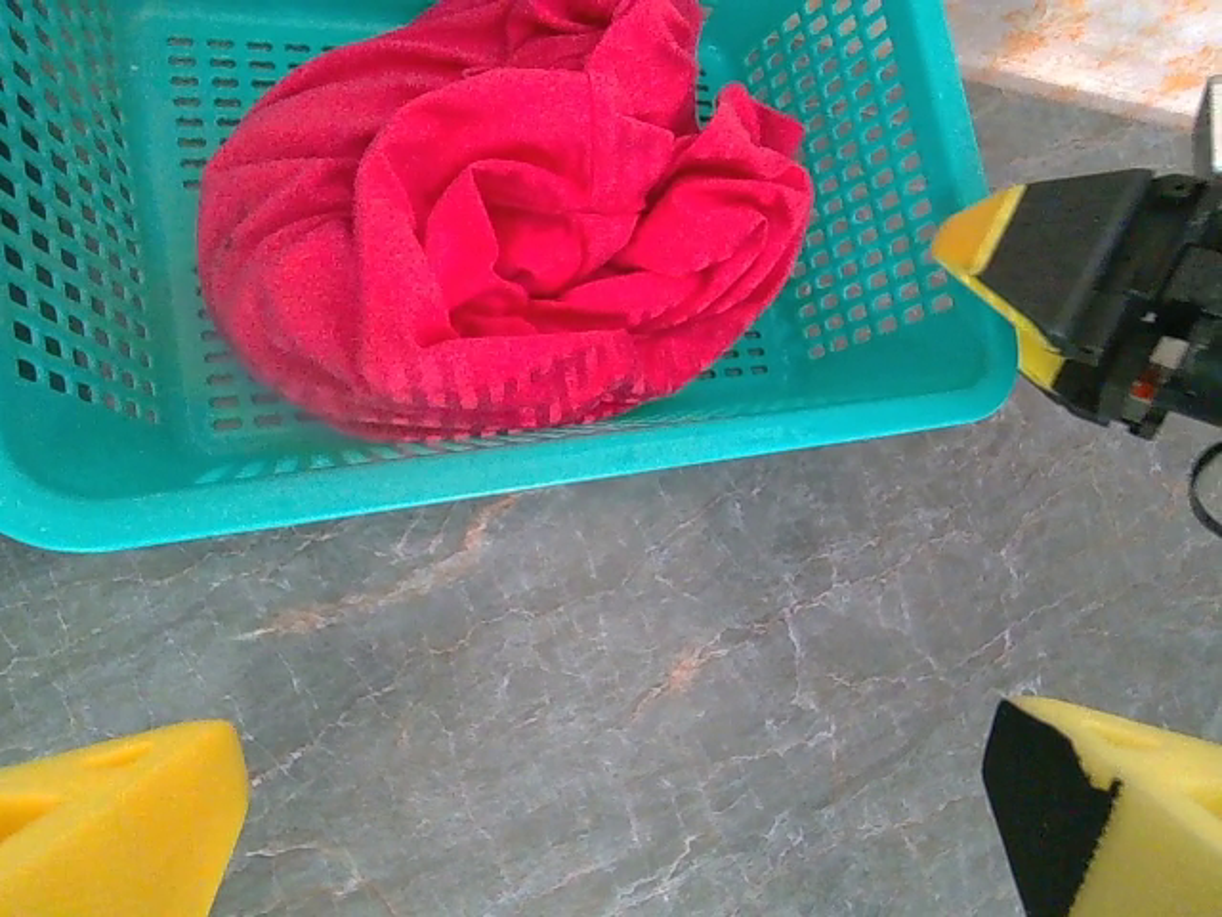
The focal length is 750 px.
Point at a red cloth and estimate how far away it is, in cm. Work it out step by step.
Position in the image: (478, 224)
Edges: (199, 239), (810, 188)
Size in pixels = √((810 − 199)² + (239 − 188)²) = 613 px
True size ≈ 24.7 cm
Depth = focal length × true size ÷ size in pixels = 750 × 24.7 ÷ 613 = 30.2 cm
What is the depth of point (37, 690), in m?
0.260
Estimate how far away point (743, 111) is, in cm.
33.2
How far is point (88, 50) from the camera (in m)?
0.272
